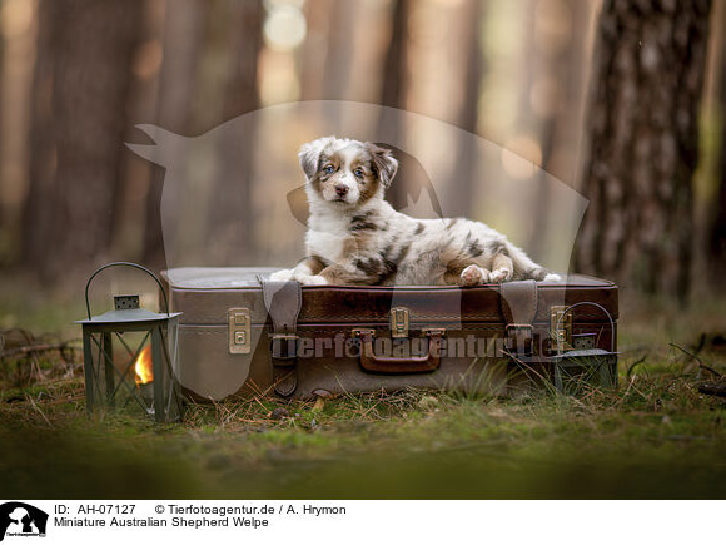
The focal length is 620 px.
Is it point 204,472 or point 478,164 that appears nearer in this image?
point 204,472

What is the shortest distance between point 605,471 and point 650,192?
367 centimetres

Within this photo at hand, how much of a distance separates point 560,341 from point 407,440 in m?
1.07

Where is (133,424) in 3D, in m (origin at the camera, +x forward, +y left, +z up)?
(2.64, 0.97, -0.64)

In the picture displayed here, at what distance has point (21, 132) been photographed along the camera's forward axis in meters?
16.0

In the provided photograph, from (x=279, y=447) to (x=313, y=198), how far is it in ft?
4.71

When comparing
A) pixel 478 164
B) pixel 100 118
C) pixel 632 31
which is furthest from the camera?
pixel 478 164

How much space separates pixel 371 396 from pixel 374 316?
1.25 feet

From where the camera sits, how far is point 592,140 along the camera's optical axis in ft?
17.4

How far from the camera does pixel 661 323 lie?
15.0 ft

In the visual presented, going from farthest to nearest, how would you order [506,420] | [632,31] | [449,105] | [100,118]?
1. [449,105]
2. [100,118]
3. [632,31]
4. [506,420]

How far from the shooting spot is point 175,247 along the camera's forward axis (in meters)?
7.00

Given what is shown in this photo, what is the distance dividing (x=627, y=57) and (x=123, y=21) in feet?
20.2

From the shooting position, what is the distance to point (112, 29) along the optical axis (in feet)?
25.8

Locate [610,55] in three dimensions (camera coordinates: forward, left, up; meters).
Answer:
(5.22, -2.06, 1.81)

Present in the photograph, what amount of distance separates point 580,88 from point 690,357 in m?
13.9

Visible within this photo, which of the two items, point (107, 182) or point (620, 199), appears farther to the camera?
point (107, 182)

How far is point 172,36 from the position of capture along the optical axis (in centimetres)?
1360

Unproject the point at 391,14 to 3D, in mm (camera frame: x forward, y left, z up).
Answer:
(9869, -445, 4076)

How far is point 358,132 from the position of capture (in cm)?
564

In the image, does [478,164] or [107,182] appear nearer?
[107,182]

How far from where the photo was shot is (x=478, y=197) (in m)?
15.6

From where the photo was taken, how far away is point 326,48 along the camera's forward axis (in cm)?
1840
